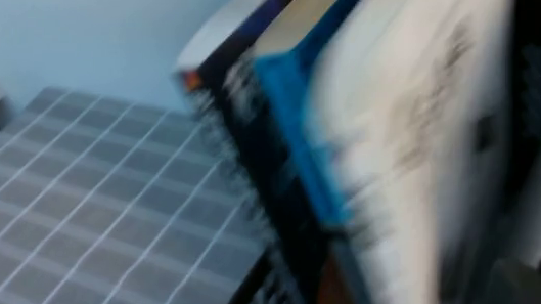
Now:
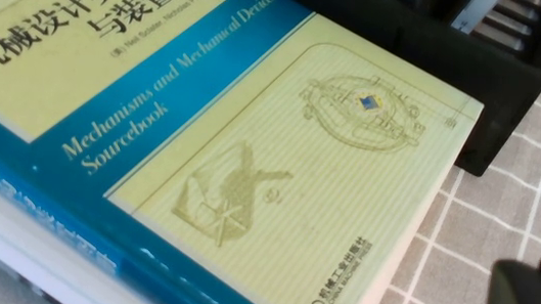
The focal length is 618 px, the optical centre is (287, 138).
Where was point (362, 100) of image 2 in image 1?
out of view
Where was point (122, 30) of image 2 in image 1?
out of view
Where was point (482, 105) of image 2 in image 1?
out of view
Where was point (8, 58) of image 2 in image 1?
out of view
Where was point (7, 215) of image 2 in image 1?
out of view
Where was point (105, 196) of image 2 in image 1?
out of view
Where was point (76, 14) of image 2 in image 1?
out of view
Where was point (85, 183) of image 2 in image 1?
out of view
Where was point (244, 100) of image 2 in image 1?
out of view
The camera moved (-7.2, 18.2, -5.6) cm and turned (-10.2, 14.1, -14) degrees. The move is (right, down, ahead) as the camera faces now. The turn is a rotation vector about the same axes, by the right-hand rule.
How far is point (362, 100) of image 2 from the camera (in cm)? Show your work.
Same point in image 1: out of view, so can't triangulate
Estimated depth ≈ 33.0 cm
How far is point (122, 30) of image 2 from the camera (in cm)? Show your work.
Same point in image 1: out of view, so can't triangulate
Estimated depth ≈ 33.2 cm
